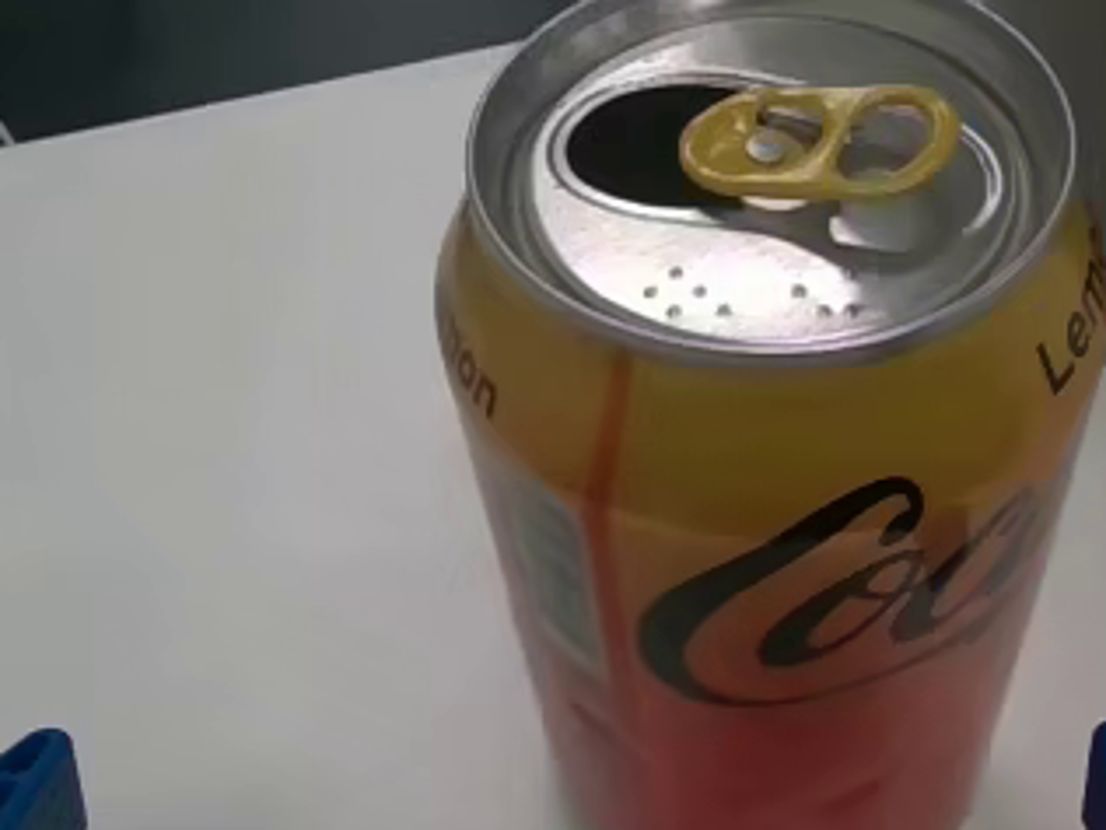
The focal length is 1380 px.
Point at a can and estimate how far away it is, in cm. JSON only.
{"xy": [771, 474], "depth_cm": 11.3}
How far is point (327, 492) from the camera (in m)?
0.252
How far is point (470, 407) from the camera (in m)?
0.129
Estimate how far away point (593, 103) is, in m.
0.129
